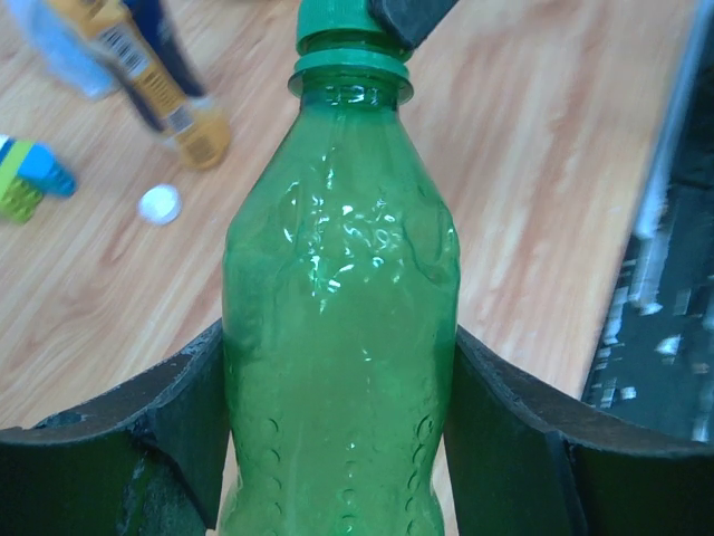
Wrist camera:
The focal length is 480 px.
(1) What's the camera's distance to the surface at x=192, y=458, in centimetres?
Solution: Around 9.2 cm.
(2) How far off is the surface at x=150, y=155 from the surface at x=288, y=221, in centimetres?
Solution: Around 37.4 cm.
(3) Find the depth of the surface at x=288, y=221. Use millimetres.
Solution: Around 102 mm.
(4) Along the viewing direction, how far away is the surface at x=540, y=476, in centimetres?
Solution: Around 7.3 cm.
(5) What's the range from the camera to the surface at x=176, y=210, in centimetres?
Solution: Around 39.1 cm.
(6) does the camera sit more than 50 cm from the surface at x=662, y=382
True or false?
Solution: False.
